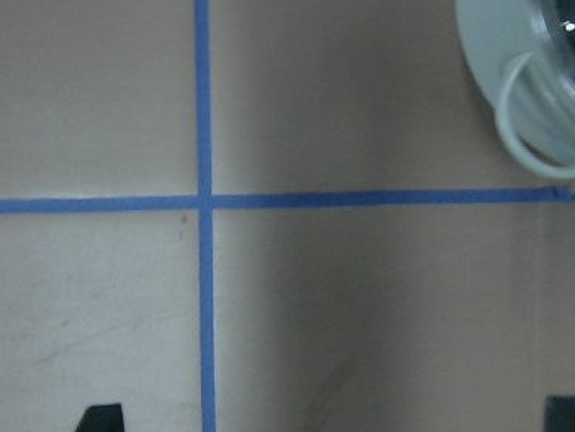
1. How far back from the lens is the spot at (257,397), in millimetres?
497 millimetres
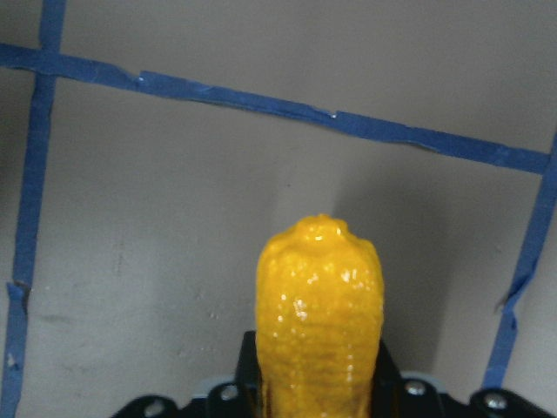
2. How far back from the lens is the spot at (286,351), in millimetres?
126 millimetres
